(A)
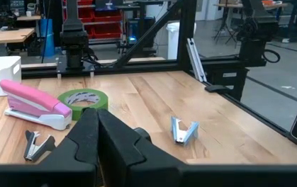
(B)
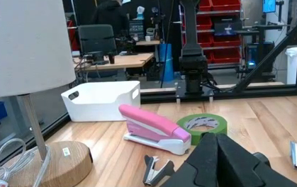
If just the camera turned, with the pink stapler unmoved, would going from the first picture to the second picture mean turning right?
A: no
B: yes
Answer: A
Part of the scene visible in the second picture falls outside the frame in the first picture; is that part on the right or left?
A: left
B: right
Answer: A
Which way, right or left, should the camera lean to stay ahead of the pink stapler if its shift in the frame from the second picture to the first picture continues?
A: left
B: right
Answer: A
